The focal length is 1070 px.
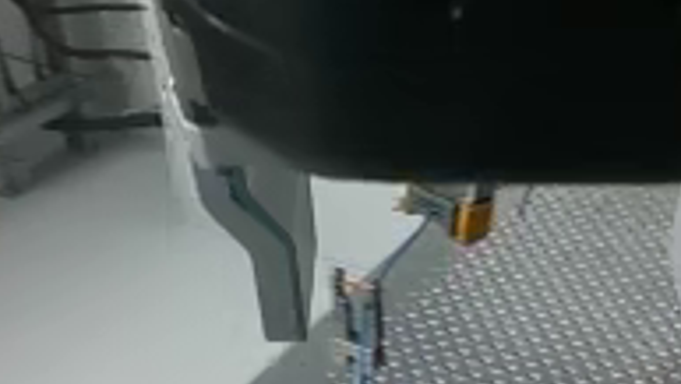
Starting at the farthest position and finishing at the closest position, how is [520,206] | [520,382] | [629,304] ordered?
[520,206] > [629,304] > [520,382]

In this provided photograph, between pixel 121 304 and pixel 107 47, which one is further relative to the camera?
pixel 107 47

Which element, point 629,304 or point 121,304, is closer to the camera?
point 629,304

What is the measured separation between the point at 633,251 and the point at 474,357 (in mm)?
203

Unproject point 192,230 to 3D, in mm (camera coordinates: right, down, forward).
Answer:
(-315, 84, 2311)

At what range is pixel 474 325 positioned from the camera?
845 mm

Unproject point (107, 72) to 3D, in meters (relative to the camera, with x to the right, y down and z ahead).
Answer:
(-0.539, -0.277, 2.561)

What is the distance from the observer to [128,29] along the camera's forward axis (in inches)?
95.99

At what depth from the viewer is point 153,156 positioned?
102.41 inches

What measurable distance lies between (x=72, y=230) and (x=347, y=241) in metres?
0.638

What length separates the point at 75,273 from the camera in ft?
7.244

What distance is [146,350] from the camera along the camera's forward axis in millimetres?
1974

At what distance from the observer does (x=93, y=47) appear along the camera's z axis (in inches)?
98.91

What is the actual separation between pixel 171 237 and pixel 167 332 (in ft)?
1.096

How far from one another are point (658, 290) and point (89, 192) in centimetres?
181.3

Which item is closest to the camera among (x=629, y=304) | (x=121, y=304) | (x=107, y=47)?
(x=629, y=304)

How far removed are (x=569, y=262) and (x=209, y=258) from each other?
138.5 cm

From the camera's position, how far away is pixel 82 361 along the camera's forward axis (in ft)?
6.431

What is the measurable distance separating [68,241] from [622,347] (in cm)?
168.9

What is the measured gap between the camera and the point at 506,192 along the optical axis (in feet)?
3.364

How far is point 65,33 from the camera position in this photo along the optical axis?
2.495 metres

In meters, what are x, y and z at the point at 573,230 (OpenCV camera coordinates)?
(0.210, 0.035, 0.957)

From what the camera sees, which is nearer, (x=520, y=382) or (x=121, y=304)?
(x=520, y=382)
